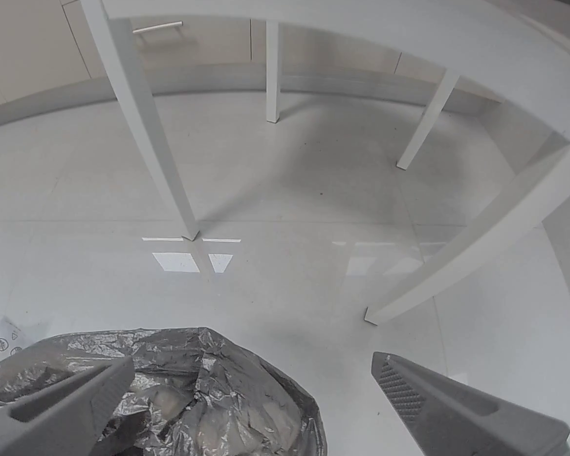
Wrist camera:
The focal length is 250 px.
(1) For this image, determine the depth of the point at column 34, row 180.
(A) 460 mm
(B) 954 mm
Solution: A
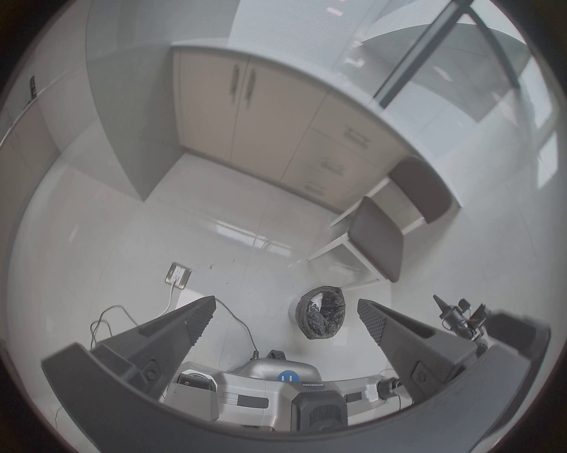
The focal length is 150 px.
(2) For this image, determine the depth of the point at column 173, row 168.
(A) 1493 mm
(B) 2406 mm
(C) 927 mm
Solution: C
